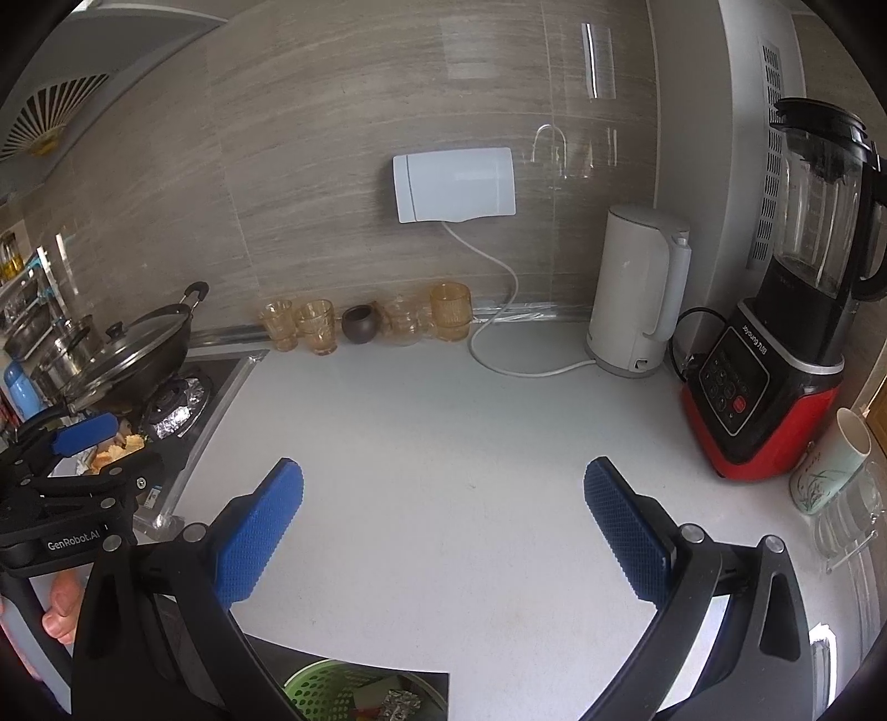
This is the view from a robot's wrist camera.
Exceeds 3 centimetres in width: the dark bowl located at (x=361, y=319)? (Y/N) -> Y
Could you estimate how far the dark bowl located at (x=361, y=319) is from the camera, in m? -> Around 0.653 metres.
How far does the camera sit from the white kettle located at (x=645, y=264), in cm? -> I'd estimate 39.1 centimetres.
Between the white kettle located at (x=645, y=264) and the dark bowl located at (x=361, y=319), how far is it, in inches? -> I'd say 20.0 inches.
